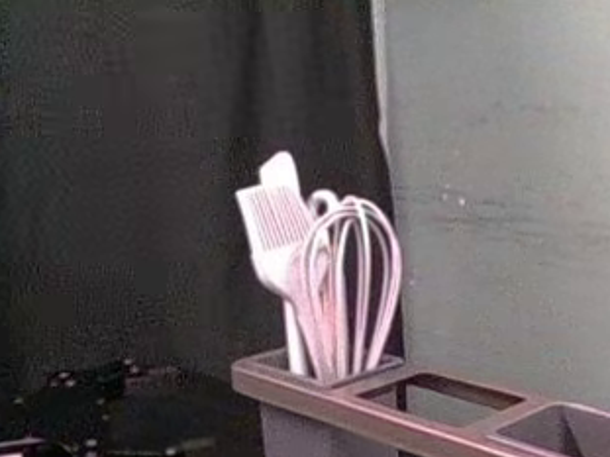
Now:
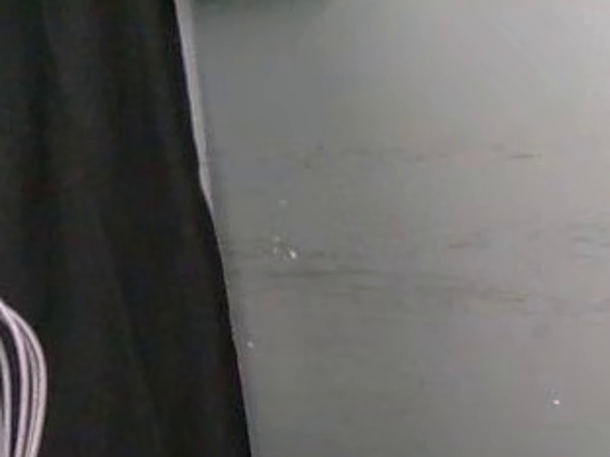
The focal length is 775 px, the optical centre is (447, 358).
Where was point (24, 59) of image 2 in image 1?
[240, 16]
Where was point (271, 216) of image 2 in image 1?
[443, 165]
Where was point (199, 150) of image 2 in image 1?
[379, 101]
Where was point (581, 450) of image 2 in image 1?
out of view
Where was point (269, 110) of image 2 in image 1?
[449, 67]
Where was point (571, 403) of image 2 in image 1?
out of view
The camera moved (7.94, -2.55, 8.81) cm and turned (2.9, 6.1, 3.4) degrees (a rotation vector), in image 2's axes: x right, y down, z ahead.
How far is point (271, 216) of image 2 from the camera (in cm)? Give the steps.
Same point in image 1: (443, 165)
Lens distortion: small
Corrected for the turn = (443, 165) rotated by (-2.9, -6.1, -3.4) degrees = (350, 208)
Shift in x = 350 - 271 = 79 px
Pixels from centre = 350 - 447 = -97 px
Depth = (focal length · move right - pixels from centre · move ahead) / shift = (775 · 7.94 - (-97) · 8.81) / 79 = (6153.5 - (-854.57)) / 79 = 7008.07 / 79 = 88.7 cm
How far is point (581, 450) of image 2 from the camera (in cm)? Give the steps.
Same point in image 1: out of view, so can't triangulate
Estimated depth ≈ 75.5 cm
